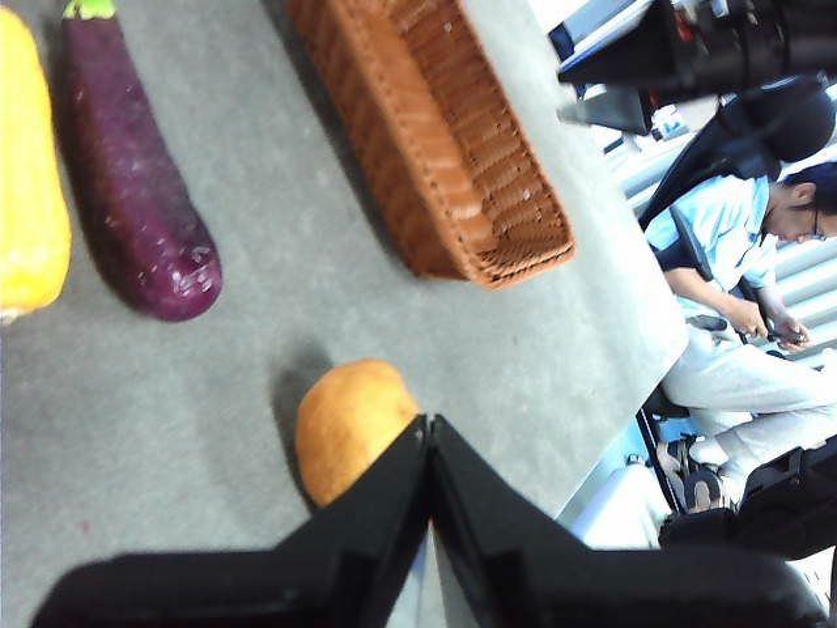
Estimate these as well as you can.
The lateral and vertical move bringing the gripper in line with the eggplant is 11.7cm to the left and 3.8cm up.
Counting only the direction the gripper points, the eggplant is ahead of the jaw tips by 12.5cm.
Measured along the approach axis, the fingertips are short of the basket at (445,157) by 38.2cm.
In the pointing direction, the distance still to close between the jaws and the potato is 11.0cm.
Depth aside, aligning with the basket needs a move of 1.4cm to the right and 2.3cm up.
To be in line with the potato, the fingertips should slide 3.5cm to the left.
